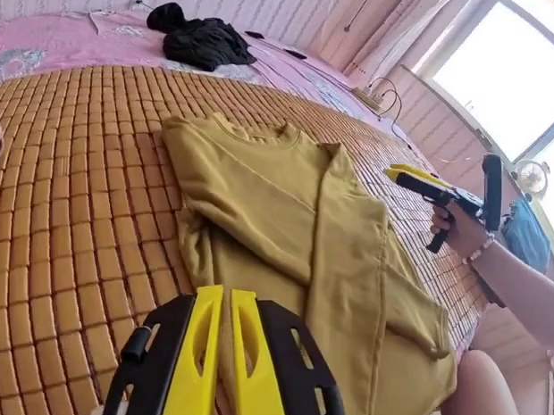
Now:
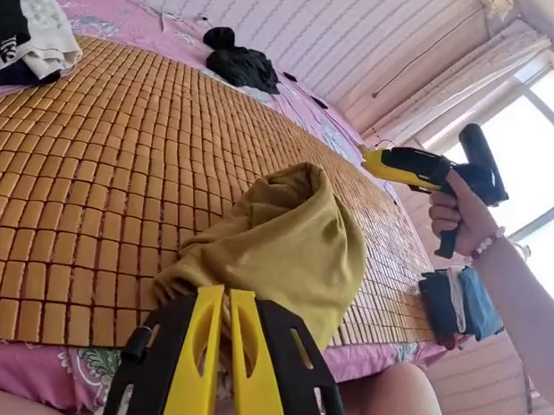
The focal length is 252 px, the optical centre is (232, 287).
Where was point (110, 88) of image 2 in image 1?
[62, 154]
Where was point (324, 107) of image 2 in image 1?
[302, 57]
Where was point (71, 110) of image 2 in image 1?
[25, 224]
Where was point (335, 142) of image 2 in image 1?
[333, 98]
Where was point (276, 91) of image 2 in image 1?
[252, 58]
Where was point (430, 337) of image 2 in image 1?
[485, 301]
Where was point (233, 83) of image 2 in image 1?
[207, 68]
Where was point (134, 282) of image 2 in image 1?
out of view
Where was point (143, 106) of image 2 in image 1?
[119, 164]
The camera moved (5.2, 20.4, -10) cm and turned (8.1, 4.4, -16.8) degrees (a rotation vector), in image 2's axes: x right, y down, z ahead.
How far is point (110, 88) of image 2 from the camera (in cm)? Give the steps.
Match in image 1: (62, 154)
Lens distortion: too large to triangulate
Estimated depth ≈ 40.0 cm
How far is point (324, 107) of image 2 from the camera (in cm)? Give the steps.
Match in image 1: (302, 57)
Lens distortion: too large to triangulate
Estimated depth ≈ 142.1 cm
